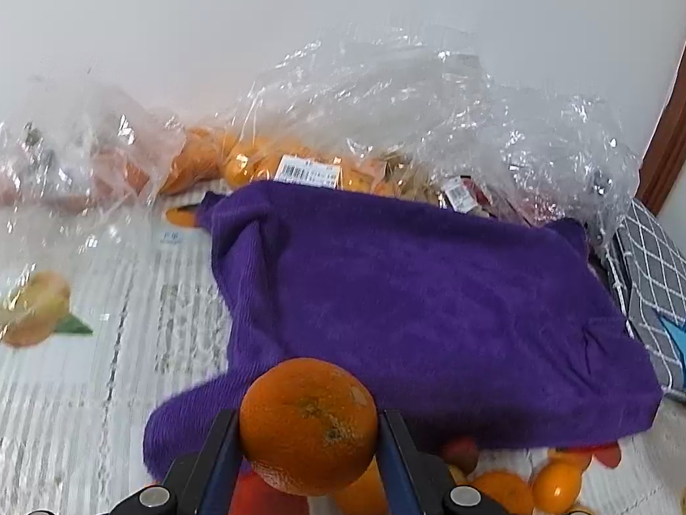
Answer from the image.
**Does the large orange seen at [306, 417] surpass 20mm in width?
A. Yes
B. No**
A.

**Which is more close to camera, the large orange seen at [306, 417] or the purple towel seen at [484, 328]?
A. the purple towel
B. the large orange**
B.

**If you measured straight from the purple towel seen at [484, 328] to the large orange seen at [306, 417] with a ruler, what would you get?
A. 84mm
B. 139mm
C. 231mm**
C.

